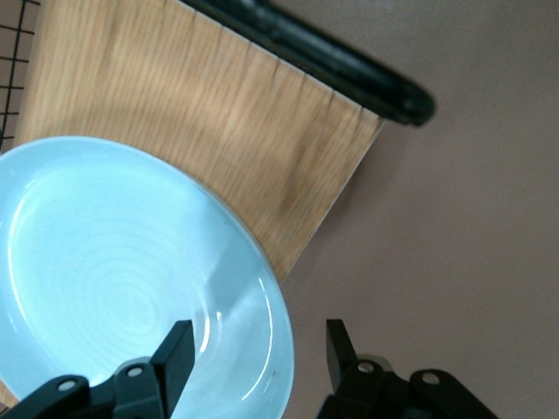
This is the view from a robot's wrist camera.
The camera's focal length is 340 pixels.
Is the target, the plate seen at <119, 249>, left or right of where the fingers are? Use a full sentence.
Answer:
To grasp the plate seen at <119, 249>, the jaws have to slide left.
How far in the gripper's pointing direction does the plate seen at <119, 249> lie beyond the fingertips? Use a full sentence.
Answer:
The approach-axis offset between the TCP and the plate seen at <119, 249> is 0.009 metres.
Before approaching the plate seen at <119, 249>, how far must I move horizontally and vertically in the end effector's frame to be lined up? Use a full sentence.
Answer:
The sideways and vertical offset from the gripper's axis to the plate seen at <119, 249> is 0.070 metres left and 0.040 metres up.
